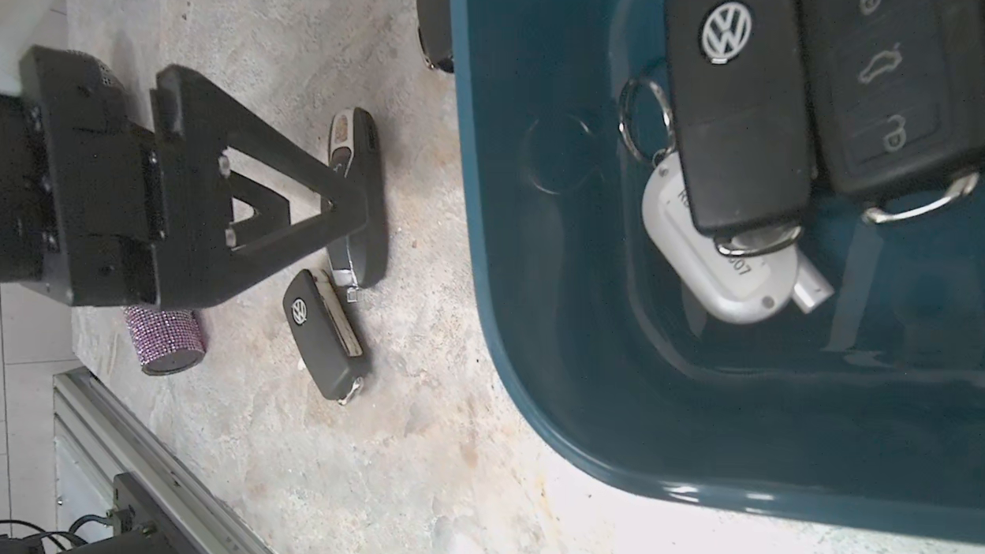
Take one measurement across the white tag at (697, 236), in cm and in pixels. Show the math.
True size ≈ 5.4 cm
Endpoints: (643, 194), (784, 305)
Size in the image = √((784 - 643)² + (305 - 194)²) = 179 px
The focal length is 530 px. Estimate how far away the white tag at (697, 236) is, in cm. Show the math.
Distance from the camera = focal length × true size / size in the image = 530 × 5.4 / 179 = 16.0 cm
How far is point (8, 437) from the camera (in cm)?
59.6
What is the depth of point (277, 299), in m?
0.33
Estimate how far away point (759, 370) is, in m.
0.17
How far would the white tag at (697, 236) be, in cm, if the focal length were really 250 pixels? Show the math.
Distance from the camera = focal length × true size / size in the image = 250 × 5.4 / 179 = 7.5 cm
